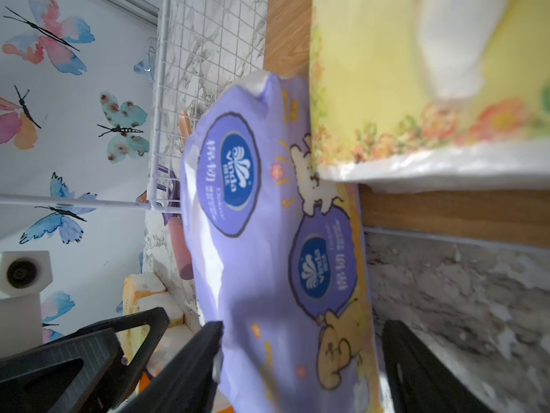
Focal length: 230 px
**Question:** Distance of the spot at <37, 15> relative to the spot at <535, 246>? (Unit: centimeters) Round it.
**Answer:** 78 cm

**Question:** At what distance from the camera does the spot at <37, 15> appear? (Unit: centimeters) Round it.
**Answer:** 50 cm

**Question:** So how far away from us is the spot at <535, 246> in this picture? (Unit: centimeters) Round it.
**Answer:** 7 cm

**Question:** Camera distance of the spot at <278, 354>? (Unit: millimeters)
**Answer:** 81 mm

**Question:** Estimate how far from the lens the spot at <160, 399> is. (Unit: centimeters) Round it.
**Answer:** 7 cm

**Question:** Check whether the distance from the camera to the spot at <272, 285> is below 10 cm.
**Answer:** Yep

